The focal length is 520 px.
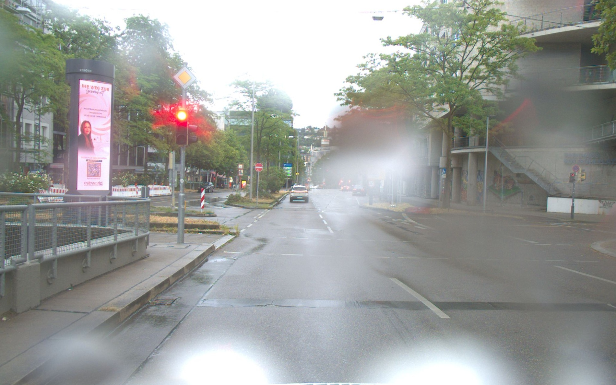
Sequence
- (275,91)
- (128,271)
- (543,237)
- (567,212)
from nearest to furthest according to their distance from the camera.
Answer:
(128,271) < (543,237) < (567,212) < (275,91)

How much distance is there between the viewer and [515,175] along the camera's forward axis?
4288cm

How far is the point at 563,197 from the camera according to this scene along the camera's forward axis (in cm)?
3726

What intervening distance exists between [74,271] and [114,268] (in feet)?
5.09

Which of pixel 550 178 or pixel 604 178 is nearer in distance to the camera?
pixel 604 178

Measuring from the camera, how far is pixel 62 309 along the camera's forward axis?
594cm

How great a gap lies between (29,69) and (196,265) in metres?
23.9

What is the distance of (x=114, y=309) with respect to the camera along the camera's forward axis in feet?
19.9

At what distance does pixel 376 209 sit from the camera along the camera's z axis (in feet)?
127

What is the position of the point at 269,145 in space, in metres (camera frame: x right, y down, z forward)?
(-4.33, -5.04, 58.58)

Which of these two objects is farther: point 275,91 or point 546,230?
point 275,91

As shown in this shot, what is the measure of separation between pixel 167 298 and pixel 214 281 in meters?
1.44

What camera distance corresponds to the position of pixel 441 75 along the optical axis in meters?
30.3

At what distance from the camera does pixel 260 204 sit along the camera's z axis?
3993 cm

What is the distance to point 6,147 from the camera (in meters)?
42.6

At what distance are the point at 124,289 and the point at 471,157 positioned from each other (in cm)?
4256

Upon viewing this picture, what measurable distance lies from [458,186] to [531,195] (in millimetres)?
11692

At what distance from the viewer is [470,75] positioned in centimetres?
3775

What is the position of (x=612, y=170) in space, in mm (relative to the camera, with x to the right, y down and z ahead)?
(21977, -1522, 37462)

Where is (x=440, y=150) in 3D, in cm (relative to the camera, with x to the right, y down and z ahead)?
(1674, -508, 6592)

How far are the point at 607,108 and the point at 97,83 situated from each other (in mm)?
39287

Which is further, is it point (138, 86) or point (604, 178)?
point (138, 86)

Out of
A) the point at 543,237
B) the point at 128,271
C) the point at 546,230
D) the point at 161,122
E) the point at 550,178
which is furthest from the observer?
the point at 161,122
